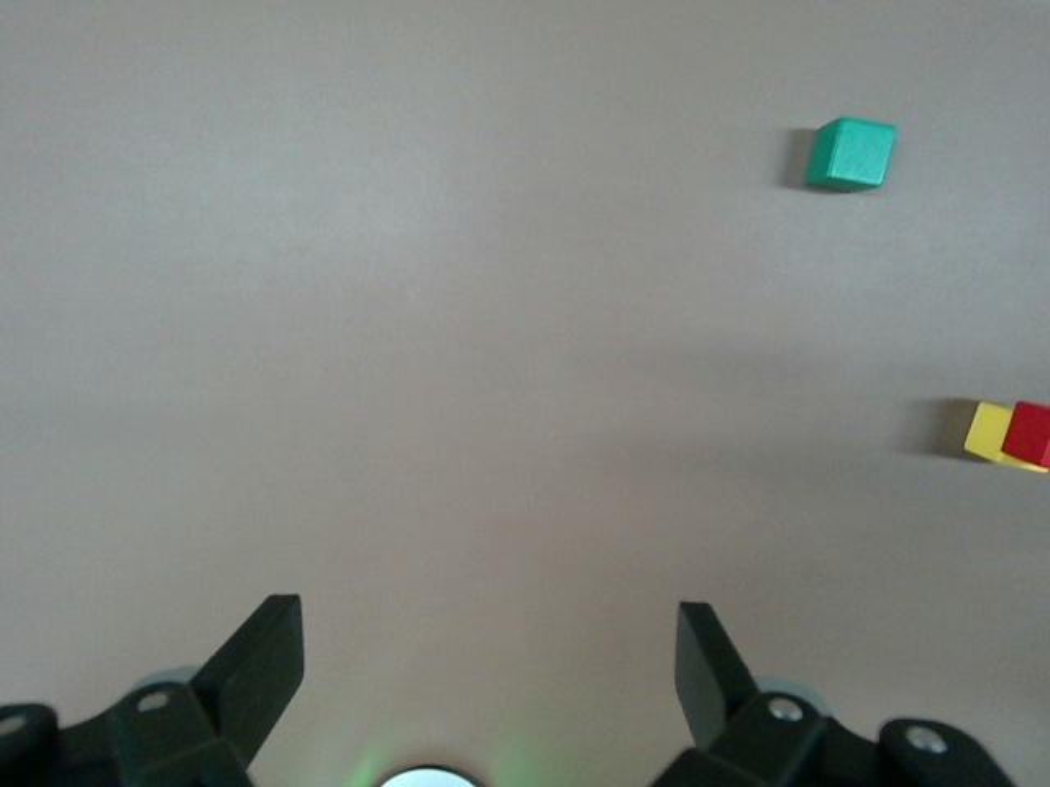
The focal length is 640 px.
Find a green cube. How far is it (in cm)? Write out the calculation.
Position in the image: (852, 154)
Opposite edges: (810, 148), (888, 162)
Size in the image = √((888 - 810)² + (162 - 148)²) = 79 px
True size ≈ 6.6 cm
Depth = focal length · true size / size in the image = 640 · 6.6 / 79 = 53.5 cm
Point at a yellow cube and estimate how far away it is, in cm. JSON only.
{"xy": [985, 433], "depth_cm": 60.8}
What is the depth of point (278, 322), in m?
0.62
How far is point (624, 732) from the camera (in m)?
0.69
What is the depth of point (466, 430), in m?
0.64
